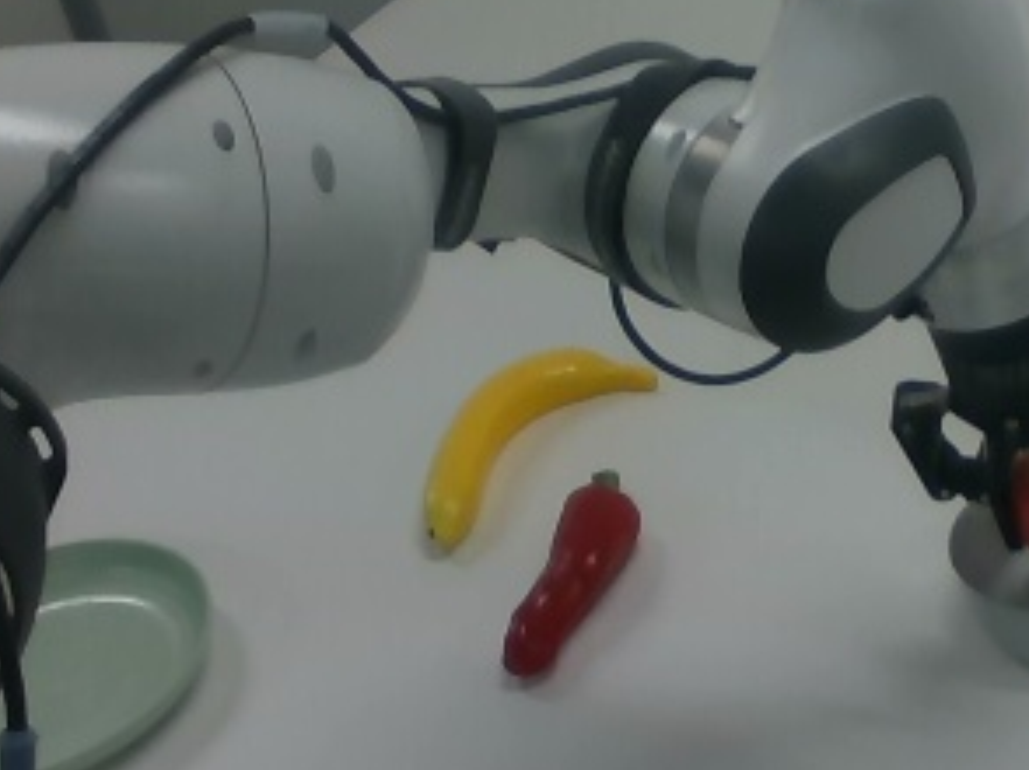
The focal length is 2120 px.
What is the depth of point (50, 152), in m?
0.597
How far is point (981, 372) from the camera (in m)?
0.926
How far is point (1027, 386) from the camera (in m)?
0.927
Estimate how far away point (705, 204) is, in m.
0.801
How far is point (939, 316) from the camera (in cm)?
90.2
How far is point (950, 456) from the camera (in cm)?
102.9
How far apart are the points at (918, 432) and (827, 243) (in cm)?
22.8
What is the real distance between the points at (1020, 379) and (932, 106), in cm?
16.3
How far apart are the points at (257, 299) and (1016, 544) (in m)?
0.506
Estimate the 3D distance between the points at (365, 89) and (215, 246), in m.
0.085
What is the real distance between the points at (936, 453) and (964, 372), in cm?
7.7
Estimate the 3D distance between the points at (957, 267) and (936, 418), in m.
0.136
